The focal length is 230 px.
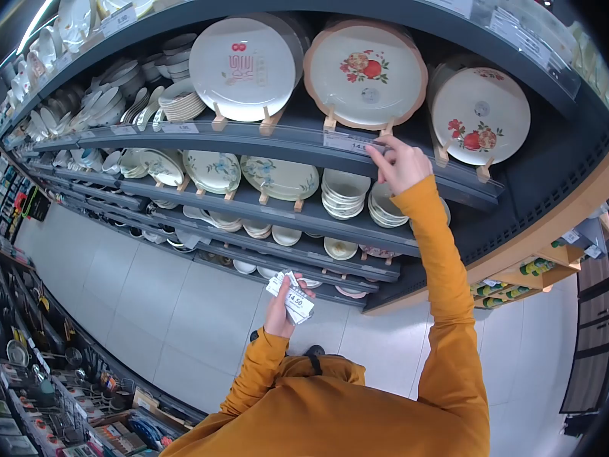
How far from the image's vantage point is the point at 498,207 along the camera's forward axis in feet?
1.127

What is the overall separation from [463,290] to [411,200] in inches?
6.82

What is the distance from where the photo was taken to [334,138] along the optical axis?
1.177ft

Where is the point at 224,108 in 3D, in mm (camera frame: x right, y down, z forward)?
(-157, -242, 406)

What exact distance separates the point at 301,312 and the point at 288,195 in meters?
0.349

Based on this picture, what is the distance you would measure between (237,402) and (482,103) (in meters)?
0.721

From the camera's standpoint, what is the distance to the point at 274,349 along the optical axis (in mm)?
388

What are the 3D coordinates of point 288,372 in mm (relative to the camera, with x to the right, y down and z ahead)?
(-36, 362, 510)

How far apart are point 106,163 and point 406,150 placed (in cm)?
108.7

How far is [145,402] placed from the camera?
0.971 m

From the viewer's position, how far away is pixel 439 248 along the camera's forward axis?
29.7 cm

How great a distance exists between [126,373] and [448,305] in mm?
2050

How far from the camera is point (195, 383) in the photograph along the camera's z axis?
124.0 centimetres

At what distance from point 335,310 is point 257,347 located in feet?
3.813

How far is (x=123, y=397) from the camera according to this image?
3.055 ft

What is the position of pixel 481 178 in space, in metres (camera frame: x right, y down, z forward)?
(0.353, -0.099, 0.356)

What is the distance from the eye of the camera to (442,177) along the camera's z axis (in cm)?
36.8

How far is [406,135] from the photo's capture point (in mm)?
440
